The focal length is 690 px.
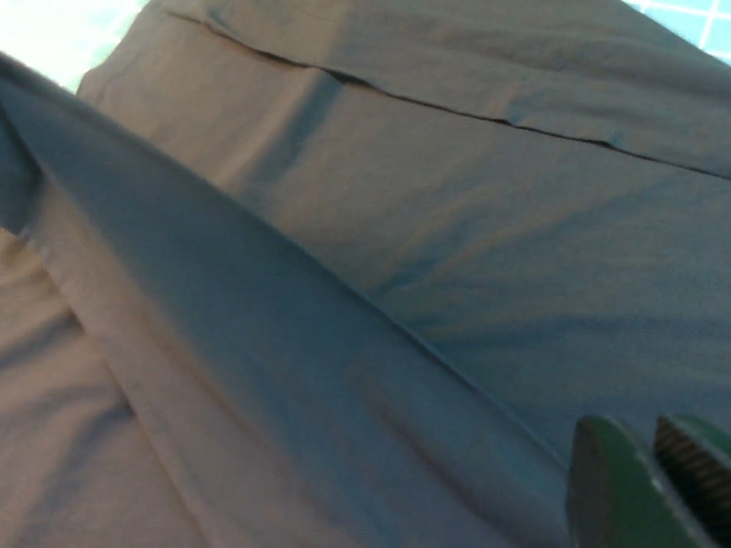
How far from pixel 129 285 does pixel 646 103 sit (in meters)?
0.377

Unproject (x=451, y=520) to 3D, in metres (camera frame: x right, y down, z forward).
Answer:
(0.046, 0.132, 0.365)

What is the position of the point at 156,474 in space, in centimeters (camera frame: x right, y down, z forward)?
(-12.4, 11.9, 41.3)

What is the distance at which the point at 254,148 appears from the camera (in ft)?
1.743

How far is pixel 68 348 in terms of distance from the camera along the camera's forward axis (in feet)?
1.564

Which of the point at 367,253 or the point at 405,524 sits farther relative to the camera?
the point at 367,253

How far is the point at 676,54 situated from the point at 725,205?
129mm

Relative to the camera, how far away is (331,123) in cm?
53.2

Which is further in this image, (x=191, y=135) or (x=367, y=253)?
(x=191, y=135)

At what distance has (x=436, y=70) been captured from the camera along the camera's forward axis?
0.528 m

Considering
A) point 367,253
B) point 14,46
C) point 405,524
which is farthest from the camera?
point 14,46

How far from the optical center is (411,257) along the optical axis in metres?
0.448

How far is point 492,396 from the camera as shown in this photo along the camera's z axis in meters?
0.392

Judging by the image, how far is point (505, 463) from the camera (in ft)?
1.231

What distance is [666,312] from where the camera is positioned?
40.0 cm

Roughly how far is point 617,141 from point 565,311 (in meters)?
0.132

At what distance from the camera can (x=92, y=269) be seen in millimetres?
492

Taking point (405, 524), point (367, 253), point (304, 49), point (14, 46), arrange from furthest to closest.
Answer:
point (14, 46) > point (304, 49) > point (367, 253) > point (405, 524)

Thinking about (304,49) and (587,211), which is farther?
(304,49)

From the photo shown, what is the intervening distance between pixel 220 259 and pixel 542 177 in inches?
8.71

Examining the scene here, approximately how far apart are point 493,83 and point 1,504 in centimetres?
42.6

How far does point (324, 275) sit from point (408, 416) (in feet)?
0.359

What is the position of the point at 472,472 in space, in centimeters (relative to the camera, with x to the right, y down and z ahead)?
(5.9, 10.9, 37.6)
